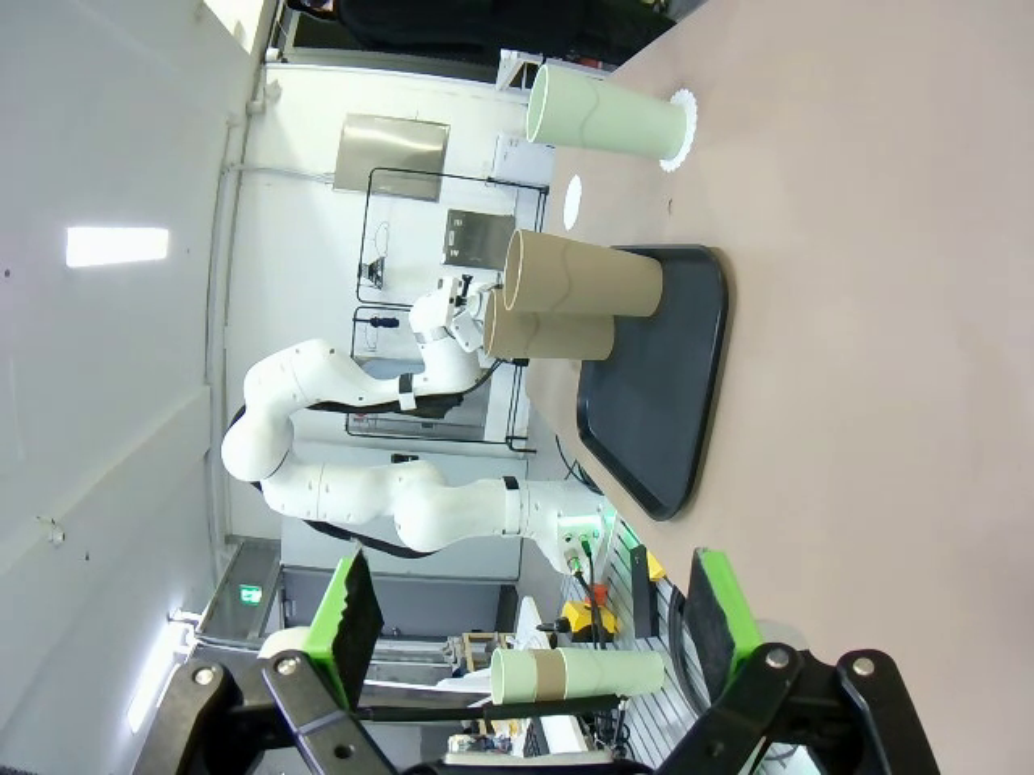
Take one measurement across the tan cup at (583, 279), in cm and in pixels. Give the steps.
Actual size ~ 7.3 cm
Opposite edges: (579, 314), (588, 243)
Size in pixels = sqrt((588 - 579)**2 + (314 - 243)**2) = 72 px
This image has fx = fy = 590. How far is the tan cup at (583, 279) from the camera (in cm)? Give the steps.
Distance from the camera = focal length * actual size / size in pixels = 590 * 7.3 / 72 = 59.8 cm
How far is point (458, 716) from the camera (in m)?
0.701
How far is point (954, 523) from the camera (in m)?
0.236
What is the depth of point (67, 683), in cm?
200.3
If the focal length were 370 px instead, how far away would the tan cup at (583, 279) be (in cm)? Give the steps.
Distance from the camera = focal length * actual size / size in pixels = 370 * 7.3 / 72 = 37.5 cm
